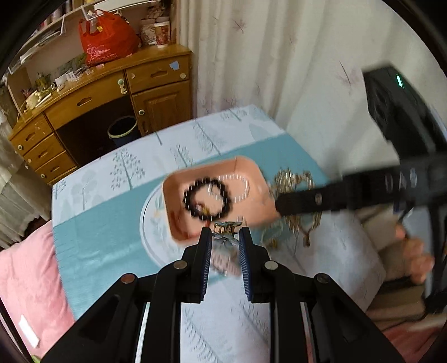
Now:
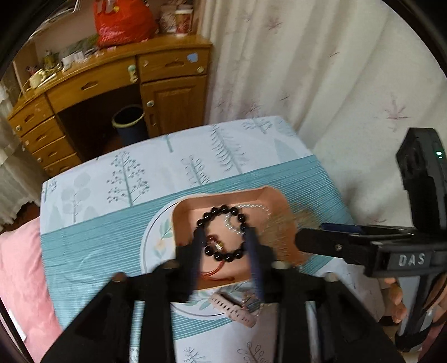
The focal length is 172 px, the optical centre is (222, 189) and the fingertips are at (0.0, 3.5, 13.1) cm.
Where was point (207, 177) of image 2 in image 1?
[192, 159]
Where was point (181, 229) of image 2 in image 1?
[171, 201]
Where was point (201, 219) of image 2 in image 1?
[187, 190]
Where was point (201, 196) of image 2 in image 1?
[185, 171]
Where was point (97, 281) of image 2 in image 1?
[105, 255]
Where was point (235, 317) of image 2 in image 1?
[226, 269]
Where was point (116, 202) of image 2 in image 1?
[118, 188]
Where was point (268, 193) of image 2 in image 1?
[242, 163]
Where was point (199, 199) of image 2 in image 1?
[183, 174]
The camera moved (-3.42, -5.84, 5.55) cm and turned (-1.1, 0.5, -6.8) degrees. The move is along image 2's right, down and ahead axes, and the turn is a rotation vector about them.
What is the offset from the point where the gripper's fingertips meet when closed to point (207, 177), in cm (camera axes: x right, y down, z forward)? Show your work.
Match in image 1: (192, 159)
Lens distortion: small
Corrected for the turn = (192, 159) rotated by (1.1, -0.5, 6.8) degrees = (194, 152)
Disparity in y = 152 − 177 = -25 px
Pixels from centre = 152 − 189 = -37 px
Depth = (focal length × move down − pixels from centre × move ahead) ÷ disparity = (172 × (-5.84) − (-37) × 5.55) ÷ (-25) = (-1004.48 − (-205.35)) ÷ (-25) = -799.13 ÷ (-25) = 32.0 cm
Right of the camera = (x − centre x) × depth ÷ focal length = (207 − 222) × 32.0 ÷ 172 = -2.8 cm
Down from the camera = (y − centre y) × depth ÷ focal length = (177 − 189) × 32.0 ÷ 172 = -2.2 cm
From the fingertips = (right, down, depth) − fingertips = (-2.8, -2.2, 32.0) − (0.0, 3.5, 13.1) = (-2.8, -5.7, 18.9) cm
If I closed now, would that point be between the fingertips? no
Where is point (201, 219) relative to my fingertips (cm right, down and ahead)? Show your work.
Match in image 1: (187, 190)
Lens distortion: small
Corrected for the turn = (187, 190) rotated by (1.1, -0.5, 6.8) degrees = (186, 182)
Disparity in y = 182 − 219 = -37 px
Pixels from centre = 182 − 189 = -7 px
Depth = (focal length × move down − pixels from centre × move ahead) ÷ disparity = (172 × (-5.84) − (-7) × 5.55) ÷ (-37) = (-1004.48 − (-38.85)) ÷ (-37) = -965.63 ÷ (-37) = 26.1 cm
Right of the camera = (x − centre x) × depth ÷ focal length = (201 − 222) × 26.1 ÷ 172 = -3.2 cm
Down from the camera = (y − centre y) × depth ÷ focal length = (219 − 189) × 26.1 ÷ 172 = 4.6 cm
From the fingertips = (right, down, depth) − fingertips = (-3.2, 4.6, 26.1) − (0.0, 3.5, 13.1) = (-3.2, 1.1, 13.0) cm
If I closed now, would that point be between the fingertips? no
